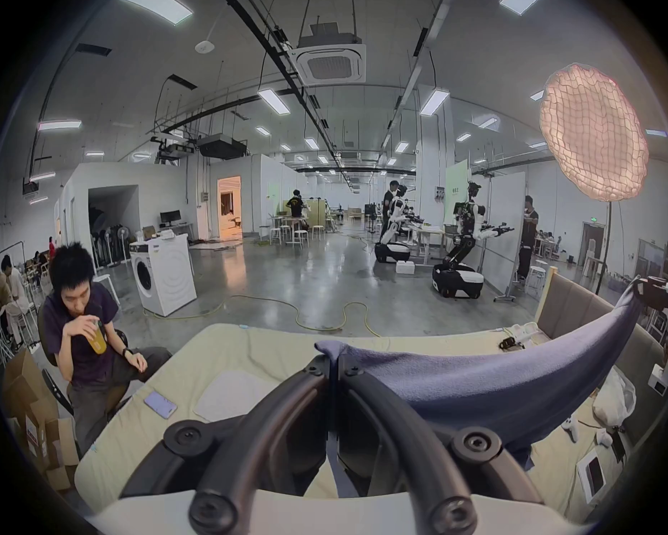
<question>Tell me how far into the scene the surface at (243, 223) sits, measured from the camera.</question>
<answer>6.37 metres.</answer>
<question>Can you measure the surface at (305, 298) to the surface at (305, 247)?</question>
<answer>2.88 metres.</answer>
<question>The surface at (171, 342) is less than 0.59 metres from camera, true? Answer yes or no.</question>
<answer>No.</answer>
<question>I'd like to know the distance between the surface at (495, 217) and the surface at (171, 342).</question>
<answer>4.27 metres.</answer>
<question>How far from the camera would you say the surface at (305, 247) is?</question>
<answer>5.07 metres.</answer>
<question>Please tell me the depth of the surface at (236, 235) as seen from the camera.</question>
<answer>6.53 metres.</answer>
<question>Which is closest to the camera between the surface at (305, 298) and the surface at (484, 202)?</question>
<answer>The surface at (305, 298).</answer>
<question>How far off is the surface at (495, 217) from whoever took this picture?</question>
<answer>2.41 metres.</answer>
